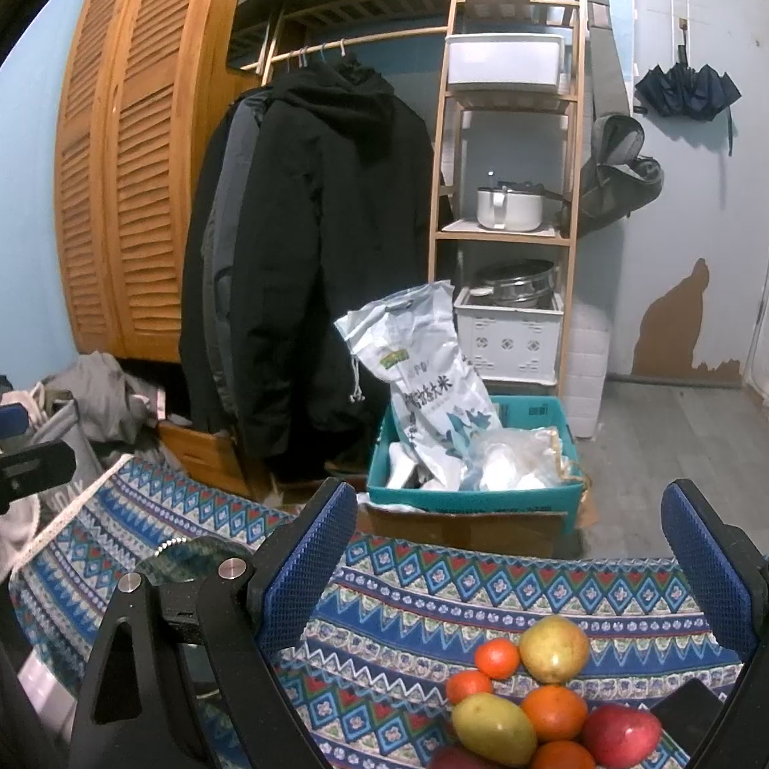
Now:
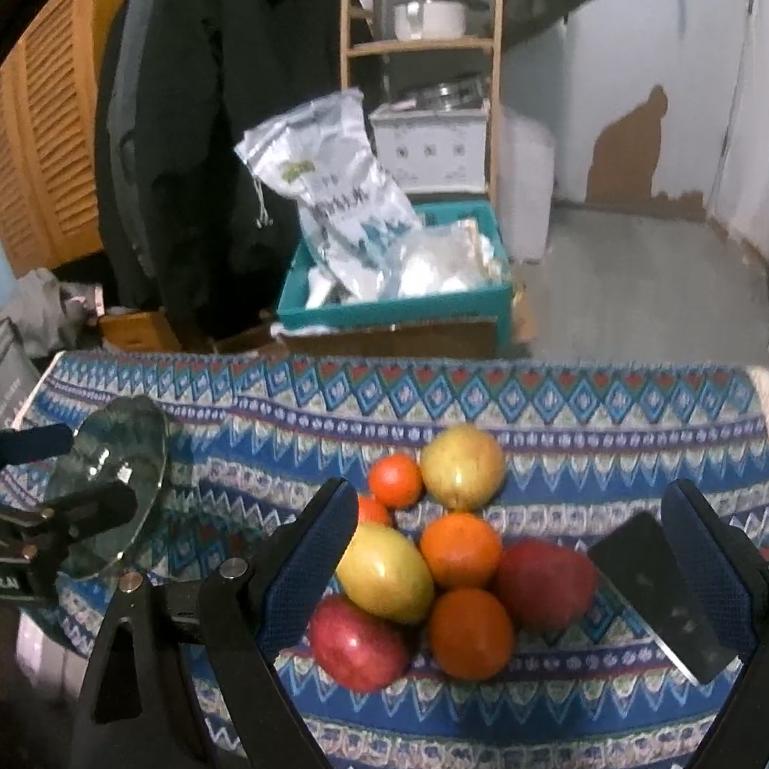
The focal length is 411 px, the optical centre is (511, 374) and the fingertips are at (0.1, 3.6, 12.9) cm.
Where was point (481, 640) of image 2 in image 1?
out of view
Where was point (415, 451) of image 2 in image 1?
[508, 634]
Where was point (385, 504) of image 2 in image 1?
[488, 676]
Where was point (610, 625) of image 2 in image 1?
[665, 763]
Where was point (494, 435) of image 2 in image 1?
[575, 622]
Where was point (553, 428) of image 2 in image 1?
[623, 617]
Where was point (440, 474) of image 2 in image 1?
[542, 658]
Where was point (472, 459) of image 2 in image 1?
[568, 647]
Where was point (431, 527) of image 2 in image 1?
[531, 696]
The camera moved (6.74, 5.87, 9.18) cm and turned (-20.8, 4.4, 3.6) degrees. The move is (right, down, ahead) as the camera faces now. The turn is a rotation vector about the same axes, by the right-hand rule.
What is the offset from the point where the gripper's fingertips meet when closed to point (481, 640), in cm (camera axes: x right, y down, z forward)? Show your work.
Same point in image 1: out of view, so can't triangulate
Depth by eye ~ 21.7 cm
Right of the camera ~ -1.8 cm
Down from the camera ~ 16.6 cm
Offset = (right, down, depth) - fingertips = (-1.8, 16.6, 21.7) - (0.1, 3.6, 12.9) = (-1.9, 13.0, 8.8) cm
Would the fingertips close on that exact spot? no
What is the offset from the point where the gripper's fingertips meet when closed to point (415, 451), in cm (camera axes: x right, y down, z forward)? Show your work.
Same point in image 1: (508, 634)
Lens distortion: too large to triangulate
Depth by eye ~ 37.3 cm
Right of the camera ~ -9.0 cm
Down from the camera ~ 7.2 cm
Offset = (right, down, depth) - fingertips = (-9.0, 7.2, 37.3) - (0.1, 3.6, 12.9) = (-9.1, 3.6, 24.4) cm
Would the fingertips close on that exact spot? no
